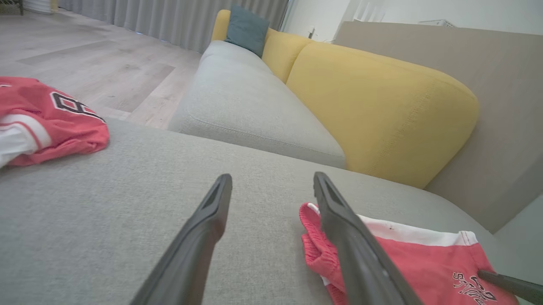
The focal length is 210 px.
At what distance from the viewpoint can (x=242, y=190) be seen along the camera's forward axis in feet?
0.92

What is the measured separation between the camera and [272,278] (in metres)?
0.19

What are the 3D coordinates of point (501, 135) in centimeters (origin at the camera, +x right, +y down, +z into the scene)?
(71.7, -8.0, 61.0)

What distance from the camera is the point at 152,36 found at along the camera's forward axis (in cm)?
297.7

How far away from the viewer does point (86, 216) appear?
18.0cm

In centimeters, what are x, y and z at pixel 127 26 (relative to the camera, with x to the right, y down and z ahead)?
(-205.0, -192.0, 284.3)

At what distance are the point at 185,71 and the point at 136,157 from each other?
2103 millimetres

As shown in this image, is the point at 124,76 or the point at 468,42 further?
the point at 124,76

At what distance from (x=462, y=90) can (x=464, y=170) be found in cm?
28.0

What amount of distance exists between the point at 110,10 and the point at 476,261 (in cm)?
412.6

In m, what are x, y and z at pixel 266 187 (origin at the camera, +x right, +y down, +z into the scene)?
(-0.008, 0.038, 0.304)

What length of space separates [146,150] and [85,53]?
6.381 feet

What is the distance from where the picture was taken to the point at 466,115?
1.990 ft

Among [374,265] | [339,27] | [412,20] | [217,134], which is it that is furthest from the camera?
[339,27]

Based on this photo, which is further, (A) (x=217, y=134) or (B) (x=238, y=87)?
(B) (x=238, y=87)

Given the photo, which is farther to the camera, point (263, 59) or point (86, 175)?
point (263, 59)

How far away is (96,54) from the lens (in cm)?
158.3

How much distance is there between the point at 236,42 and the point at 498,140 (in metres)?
2.45

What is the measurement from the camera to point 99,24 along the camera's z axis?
2497 mm

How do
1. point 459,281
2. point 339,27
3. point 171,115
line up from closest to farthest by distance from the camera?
point 459,281 → point 171,115 → point 339,27

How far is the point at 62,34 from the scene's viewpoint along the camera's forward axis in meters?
1.72

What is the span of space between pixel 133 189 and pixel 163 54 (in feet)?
8.81

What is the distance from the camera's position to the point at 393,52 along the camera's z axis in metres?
1.09
